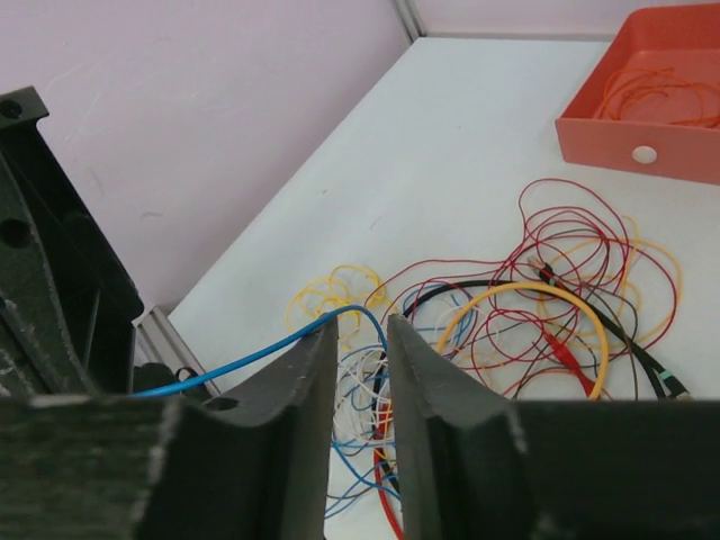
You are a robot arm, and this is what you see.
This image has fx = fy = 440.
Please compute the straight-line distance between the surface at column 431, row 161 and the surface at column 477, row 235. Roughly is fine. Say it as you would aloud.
One hundred sixty-six millimetres.
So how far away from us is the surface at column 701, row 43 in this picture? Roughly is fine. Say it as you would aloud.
Five hundred five millimetres.
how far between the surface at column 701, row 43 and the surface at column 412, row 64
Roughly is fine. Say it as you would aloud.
Four hundred forty-two millimetres.
